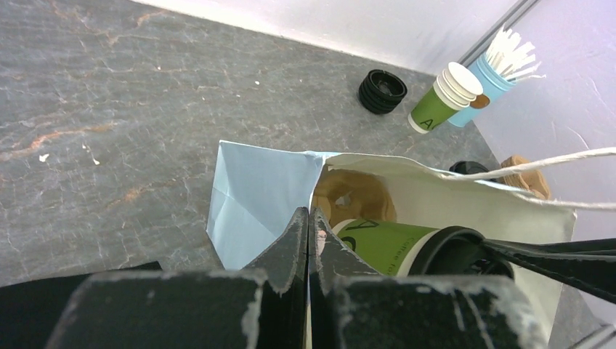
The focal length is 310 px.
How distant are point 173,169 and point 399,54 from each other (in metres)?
0.682

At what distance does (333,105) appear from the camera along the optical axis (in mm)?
621

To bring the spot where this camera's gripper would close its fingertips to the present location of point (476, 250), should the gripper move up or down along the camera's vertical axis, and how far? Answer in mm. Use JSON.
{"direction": "down", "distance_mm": 26}

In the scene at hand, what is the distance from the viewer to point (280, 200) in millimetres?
175

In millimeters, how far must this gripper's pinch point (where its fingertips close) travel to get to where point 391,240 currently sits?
82

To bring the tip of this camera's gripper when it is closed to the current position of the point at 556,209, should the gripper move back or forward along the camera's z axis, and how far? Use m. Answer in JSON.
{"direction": "forward", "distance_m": 0.084}

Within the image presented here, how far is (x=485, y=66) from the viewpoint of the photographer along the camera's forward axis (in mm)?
710

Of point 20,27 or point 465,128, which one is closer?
point 20,27

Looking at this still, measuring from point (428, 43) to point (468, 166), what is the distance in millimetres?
489

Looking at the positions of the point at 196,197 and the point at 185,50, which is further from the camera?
the point at 185,50

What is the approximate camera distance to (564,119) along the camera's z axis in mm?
728

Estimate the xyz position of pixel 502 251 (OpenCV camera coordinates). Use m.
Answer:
(0.105, 0.042, 0.173)

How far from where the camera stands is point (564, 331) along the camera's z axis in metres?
0.580

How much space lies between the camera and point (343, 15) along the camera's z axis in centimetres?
69.3

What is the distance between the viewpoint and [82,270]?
30.3cm

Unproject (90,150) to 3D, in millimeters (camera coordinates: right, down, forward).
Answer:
(-261, -29, 365)

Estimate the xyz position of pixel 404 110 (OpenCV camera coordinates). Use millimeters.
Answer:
(215, -154, 738)

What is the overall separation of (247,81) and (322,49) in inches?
9.60

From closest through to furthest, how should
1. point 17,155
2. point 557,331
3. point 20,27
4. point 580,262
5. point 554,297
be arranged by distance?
1. point 580,262
2. point 554,297
3. point 17,155
4. point 20,27
5. point 557,331

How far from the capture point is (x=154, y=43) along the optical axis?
49.5 centimetres

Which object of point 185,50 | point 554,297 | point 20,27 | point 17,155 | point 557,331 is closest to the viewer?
point 554,297

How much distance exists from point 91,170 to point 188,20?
0.344 m

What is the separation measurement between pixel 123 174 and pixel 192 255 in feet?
0.419

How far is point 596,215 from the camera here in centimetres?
67.6

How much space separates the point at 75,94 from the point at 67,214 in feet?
0.546

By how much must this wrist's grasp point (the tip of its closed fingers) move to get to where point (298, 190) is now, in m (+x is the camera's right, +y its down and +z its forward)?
(-0.005, -0.011, 0.007)

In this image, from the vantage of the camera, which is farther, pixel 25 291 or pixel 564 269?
pixel 25 291
